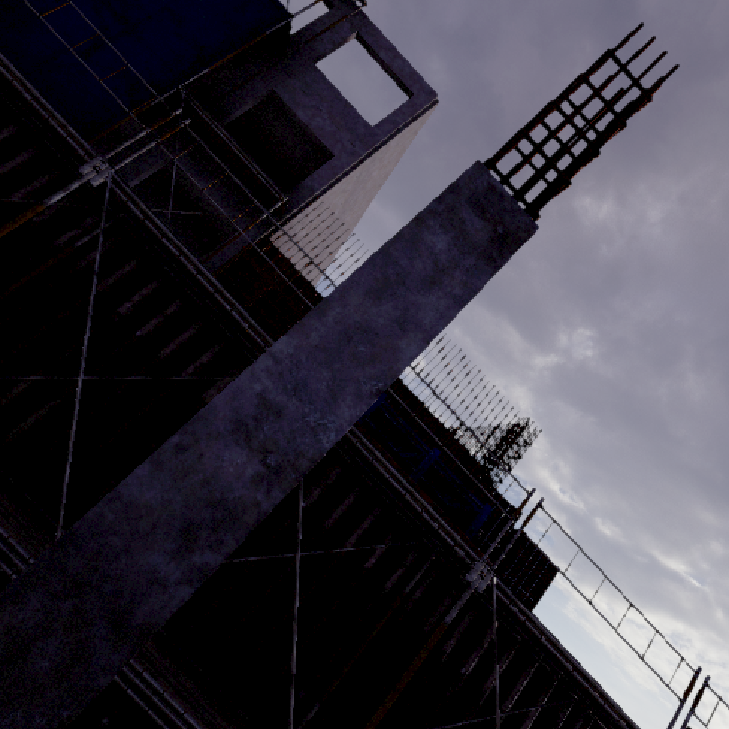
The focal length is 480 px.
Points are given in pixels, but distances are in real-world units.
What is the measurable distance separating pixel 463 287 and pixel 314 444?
1304 mm

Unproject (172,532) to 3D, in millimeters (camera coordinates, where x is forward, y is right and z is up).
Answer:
(2238, -901, -783)

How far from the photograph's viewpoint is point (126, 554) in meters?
2.17

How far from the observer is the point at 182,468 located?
2.29 meters

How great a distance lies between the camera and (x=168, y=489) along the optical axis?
2.26 m

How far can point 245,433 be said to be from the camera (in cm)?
240

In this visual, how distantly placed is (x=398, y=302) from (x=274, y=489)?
4.04ft

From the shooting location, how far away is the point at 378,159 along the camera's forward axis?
16.7 meters

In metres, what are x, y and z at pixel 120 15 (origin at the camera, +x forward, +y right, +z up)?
(11.70, -6.34, 9.05)

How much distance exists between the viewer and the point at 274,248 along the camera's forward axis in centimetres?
1388

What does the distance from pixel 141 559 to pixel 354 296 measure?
1.68 m

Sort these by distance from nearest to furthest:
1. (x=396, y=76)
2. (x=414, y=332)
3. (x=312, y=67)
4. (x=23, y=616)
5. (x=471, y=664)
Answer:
(x=23, y=616) < (x=414, y=332) < (x=471, y=664) < (x=312, y=67) < (x=396, y=76)

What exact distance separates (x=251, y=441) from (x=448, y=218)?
1781mm

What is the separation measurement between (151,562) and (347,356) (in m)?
1.37

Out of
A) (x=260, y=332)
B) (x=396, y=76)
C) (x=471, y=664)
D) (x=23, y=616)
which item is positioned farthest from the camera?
(x=396, y=76)

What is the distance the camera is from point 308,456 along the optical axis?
2482 millimetres

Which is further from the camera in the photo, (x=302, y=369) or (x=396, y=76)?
(x=396, y=76)

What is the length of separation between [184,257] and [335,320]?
17.3 feet

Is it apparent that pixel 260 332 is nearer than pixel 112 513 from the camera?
No

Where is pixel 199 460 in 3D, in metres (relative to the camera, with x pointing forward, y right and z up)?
(2.32, -0.81, -0.47)

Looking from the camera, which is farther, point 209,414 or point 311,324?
point 311,324

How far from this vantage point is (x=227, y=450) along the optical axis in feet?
7.76

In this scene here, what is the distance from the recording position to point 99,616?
82.8 inches
